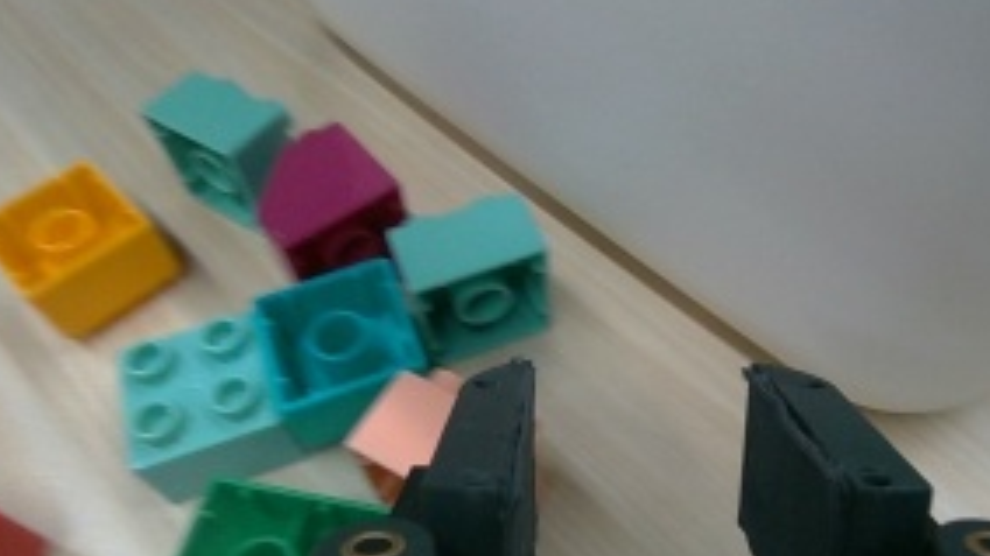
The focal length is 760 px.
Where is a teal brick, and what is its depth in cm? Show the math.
Position in the image: (467, 253)
Edges: (413, 299), (544, 250)
Size in the image = sqrt((544 - 413)^2 + (299 - 250)^2) = 140 px
Real size ≈ 3.0 cm
Distance = focal length * real size / size in the image = 760 * 3.0 / 140 = 16.3 cm
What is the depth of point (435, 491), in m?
0.07
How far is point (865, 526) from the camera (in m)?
0.07
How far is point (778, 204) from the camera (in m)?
0.14
